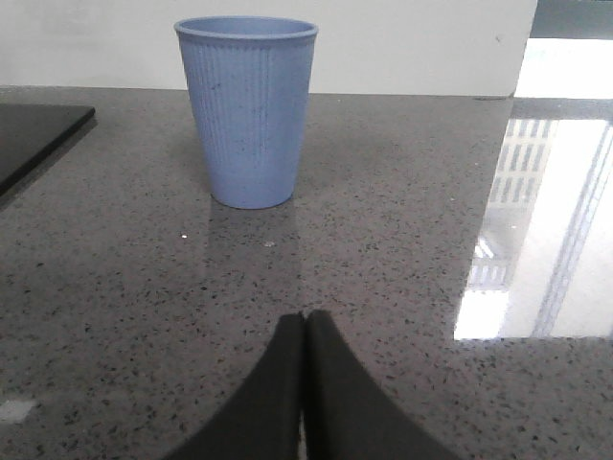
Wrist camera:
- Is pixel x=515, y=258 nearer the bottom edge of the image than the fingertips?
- no
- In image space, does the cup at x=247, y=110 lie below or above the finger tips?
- above
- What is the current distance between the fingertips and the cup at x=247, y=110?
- 176 millimetres
